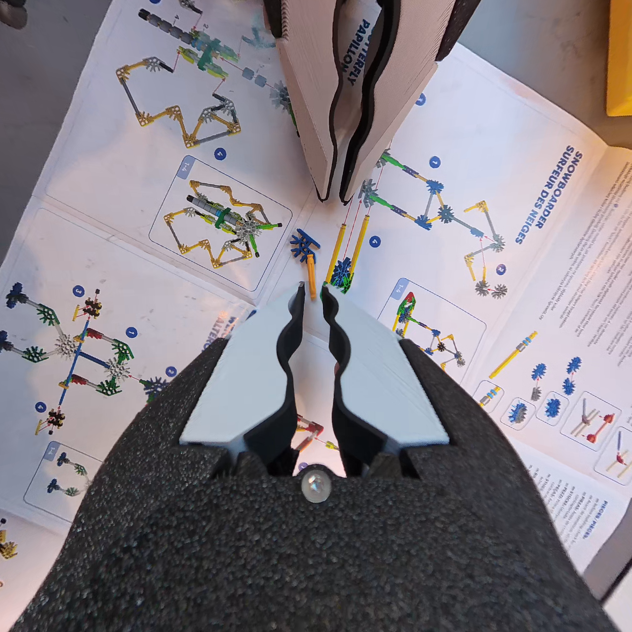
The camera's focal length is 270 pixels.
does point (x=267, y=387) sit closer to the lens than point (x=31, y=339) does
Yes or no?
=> Yes.
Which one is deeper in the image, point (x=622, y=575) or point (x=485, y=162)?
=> Point (x=622, y=575).
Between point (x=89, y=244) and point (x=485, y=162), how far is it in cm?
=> Roughly 24.1 cm.
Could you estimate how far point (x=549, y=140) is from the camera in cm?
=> Roughly 15.9 cm.
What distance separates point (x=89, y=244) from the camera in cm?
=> Roughly 15.7 cm.
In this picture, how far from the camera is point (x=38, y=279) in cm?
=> Roughly 15.8 cm.
